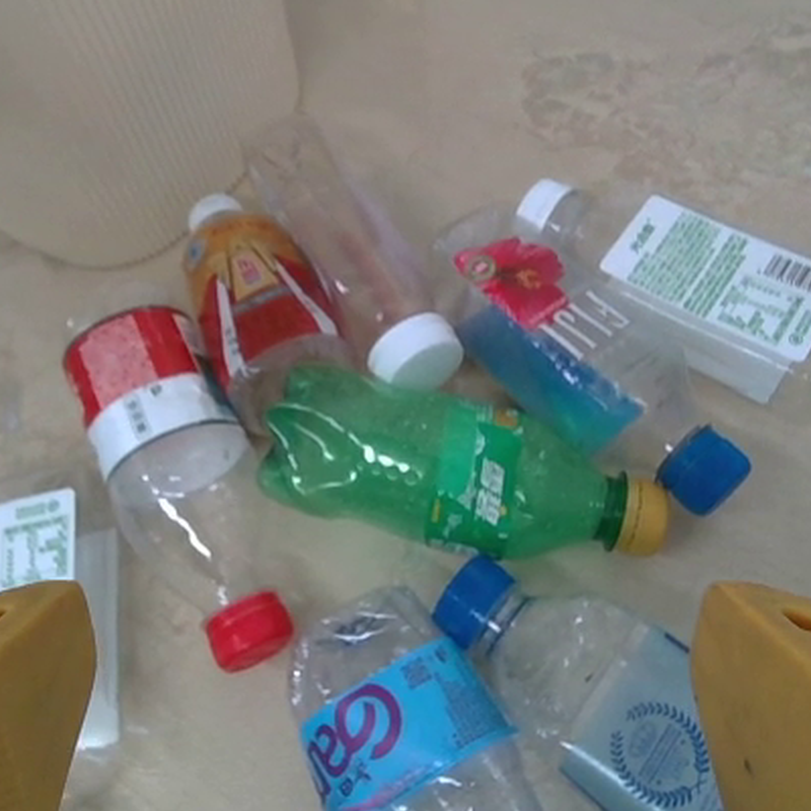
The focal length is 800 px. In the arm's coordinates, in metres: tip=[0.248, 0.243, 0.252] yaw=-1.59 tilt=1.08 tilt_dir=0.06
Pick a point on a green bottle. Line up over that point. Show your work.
Green bottle: pixel (443, 469)
Going straight down, the gripper lands at: (480, 787)
Error right in the image ≈ -0.008 m
Error up in the image ≈ 0.105 m
Image right, in the arm's axes = (cos(yaw), sin(yaw)) = (cos(-1.59), sin(-1.59)) = (-0.019, -1.000)
Image up, in the arm's axes = (-sin(yaw), cos(yaw)) = (1.000, -0.019)
Move = error right · image right + error up · image up = -0.008 · (-0.019, -1.000) + 0.105 · (1.000, -0.019) = (0.105, 0.006) m
New position = tip + move = (0.248, 0.243) + (0.105, 0.006) = (0.353, 0.249) m
Distance to move = √(0.105² + 0.006²) = 0.105 m
Already lined up (within 0.02 m)? 0.105 ≥ 0.02, so no
